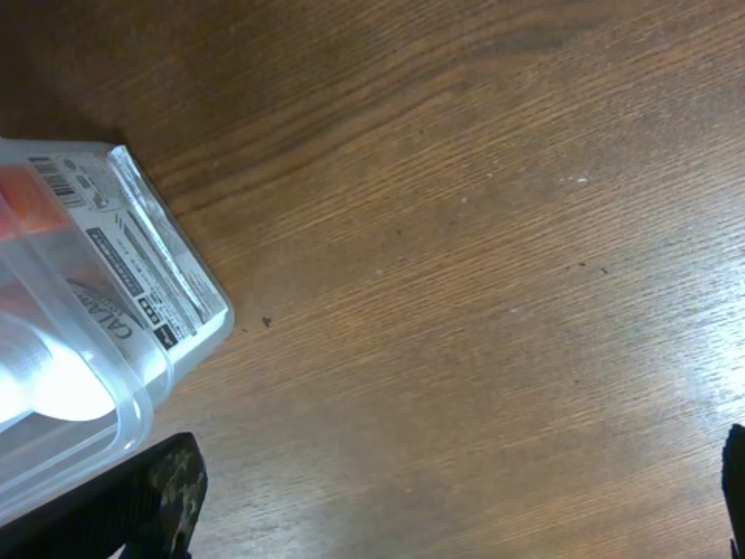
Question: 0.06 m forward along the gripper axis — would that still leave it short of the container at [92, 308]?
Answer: yes

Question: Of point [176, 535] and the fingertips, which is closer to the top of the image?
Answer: the fingertips

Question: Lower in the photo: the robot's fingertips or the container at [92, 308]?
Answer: the robot's fingertips

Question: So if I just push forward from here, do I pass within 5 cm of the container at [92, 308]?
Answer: no

